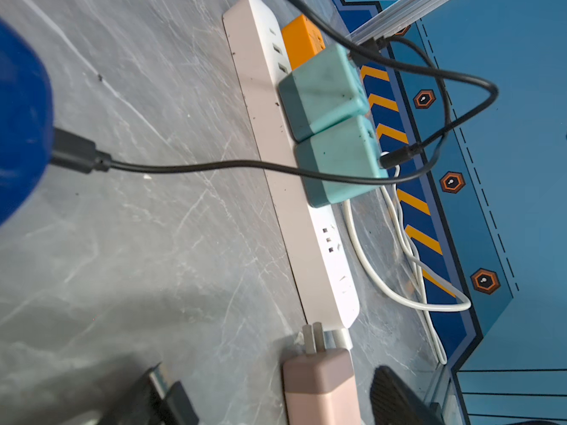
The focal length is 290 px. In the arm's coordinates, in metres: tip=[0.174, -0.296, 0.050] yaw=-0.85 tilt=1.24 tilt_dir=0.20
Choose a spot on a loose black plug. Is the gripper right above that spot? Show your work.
Loose black plug: pixel (180, 411)
Going straight down, the gripper lands at: (195, 383)
Offset right in the image ≈ -0.017 m
Offset up in the image ≈ -0.007 m
Image right, in the arm's axes = (cos(yaw), sin(yaw)) = (cos(-0.85), sin(-0.85)) = (0.660, -0.751)
Image up, in the arm's axes = (-sin(yaw), cos(yaw)) = (0.751, 0.660)
Move = offset right · image right + offset up · image up = -0.017 · (0.660, -0.751) + (-0.007) · (0.751, 0.660) = (-0.016, 0.008) m
Target = tip + move = (0.174, -0.296) + (-0.016, 0.008) = (0.158, -0.288) m
Length of the move = √((-0.016)² + 0.008²) = 0.018 m
Lined up (within 0.02 m)? 0.018 < 0.02, so yes
